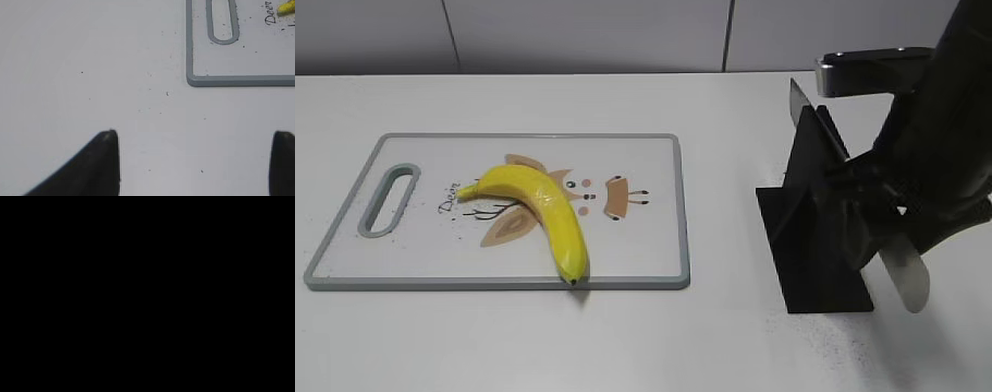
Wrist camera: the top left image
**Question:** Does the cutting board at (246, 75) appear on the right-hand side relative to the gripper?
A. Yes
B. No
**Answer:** A

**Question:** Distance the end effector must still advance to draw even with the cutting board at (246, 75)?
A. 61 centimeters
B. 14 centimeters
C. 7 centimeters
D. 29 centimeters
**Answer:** D

